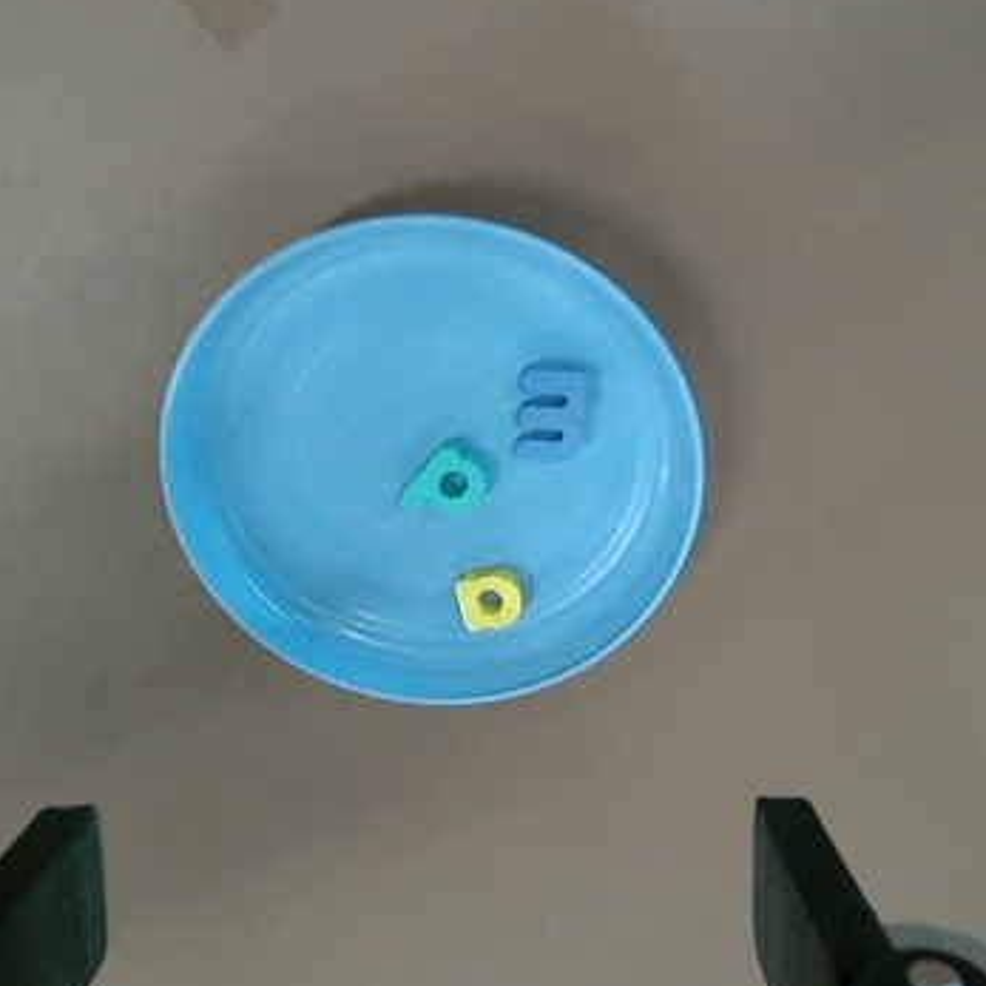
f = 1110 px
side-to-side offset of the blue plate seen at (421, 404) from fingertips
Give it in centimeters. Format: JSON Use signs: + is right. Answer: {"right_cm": -2.0}
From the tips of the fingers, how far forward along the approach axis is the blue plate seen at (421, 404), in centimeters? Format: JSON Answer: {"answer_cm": 25.1}
